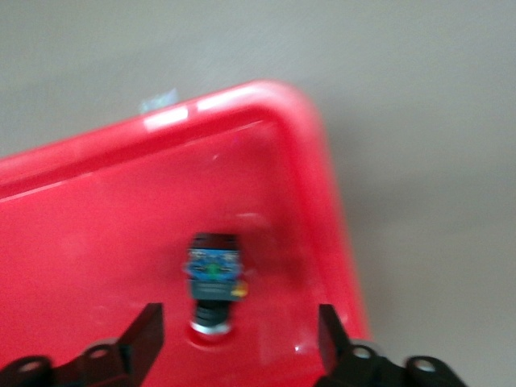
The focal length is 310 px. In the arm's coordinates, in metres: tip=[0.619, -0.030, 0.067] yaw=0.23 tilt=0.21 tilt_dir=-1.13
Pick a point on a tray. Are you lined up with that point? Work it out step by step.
Tray: at (97, 234)
Where the gripper would land: (241, 265)
Gap right in the image: about -0.107 m
Gap up in the image: about 0.016 m
Image right, in the arm's axes = (cos(yaw), sin(yaw)) = (cos(0.23), sin(0.23)) = (0.974, 0.228)
Image up, in the arm's axes = (-sin(yaw), cos(yaw)) = (-0.228, 0.974)
Move = gap right * image right + gap up * image up = -0.107 * (0.974, 0.228) + 0.016 * (-0.228, 0.974) = (-0.108, -0.009) m
Goal = tip + move = (0.619, -0.030) + (-0.108, -0.009) = (0.511, -0.039) m
Distance to move = sqrt((-0.108)^2 + (-0.009)^2) = 0.108 m
Lined up (within 0.02 m)? 0.108 >= 0.02, so no
